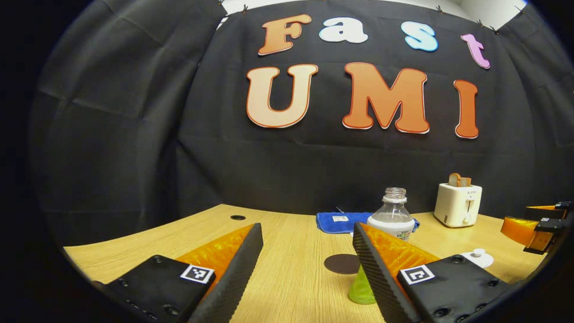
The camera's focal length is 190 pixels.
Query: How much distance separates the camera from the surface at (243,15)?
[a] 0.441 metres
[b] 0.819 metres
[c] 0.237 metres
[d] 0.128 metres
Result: b
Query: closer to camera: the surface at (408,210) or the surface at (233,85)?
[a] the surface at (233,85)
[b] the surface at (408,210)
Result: b
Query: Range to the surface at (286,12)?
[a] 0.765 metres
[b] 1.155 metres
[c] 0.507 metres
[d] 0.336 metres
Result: a
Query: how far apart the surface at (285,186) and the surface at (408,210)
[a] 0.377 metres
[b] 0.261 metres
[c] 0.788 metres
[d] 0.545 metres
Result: d
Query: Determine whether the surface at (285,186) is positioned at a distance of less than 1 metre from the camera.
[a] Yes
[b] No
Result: a
